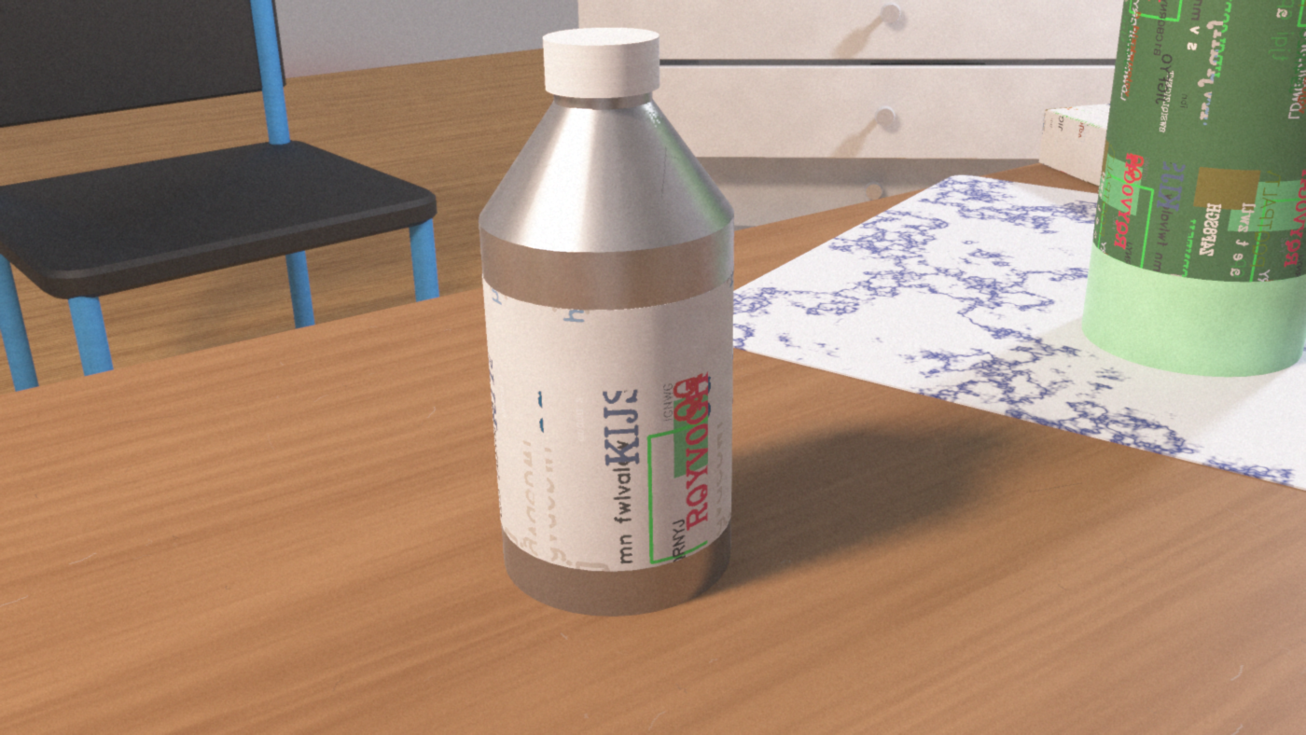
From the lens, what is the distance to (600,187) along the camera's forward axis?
308 mm

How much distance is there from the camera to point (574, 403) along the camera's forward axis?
32.2cm

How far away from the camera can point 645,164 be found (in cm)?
31.1

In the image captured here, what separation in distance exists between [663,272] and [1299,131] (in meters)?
0.28

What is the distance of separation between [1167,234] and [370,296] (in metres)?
2.14

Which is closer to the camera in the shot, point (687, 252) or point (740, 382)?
point (687, 252)

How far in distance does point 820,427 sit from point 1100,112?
0.43 metres

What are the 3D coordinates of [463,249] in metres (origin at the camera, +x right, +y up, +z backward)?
(-0.423, 0.263, -2.743)

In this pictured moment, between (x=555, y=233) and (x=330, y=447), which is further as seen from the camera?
(x=330, y=447)

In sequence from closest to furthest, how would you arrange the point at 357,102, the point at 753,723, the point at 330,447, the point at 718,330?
the point at 753,723 < the point at 718,330 < the point at 330,447 < the point at 357,102

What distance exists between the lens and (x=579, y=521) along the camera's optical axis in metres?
0.34

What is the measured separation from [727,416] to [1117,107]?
0.25 meters

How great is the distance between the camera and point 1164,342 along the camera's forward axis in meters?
0.49

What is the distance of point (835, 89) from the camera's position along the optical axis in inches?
67.04

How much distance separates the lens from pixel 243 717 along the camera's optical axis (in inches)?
12.17

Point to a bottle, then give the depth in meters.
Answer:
(610, 341), 0.314 meters

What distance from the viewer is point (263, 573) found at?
14.58 inches

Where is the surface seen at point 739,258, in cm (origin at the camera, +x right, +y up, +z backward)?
(4.5, 5.6, -63.8)
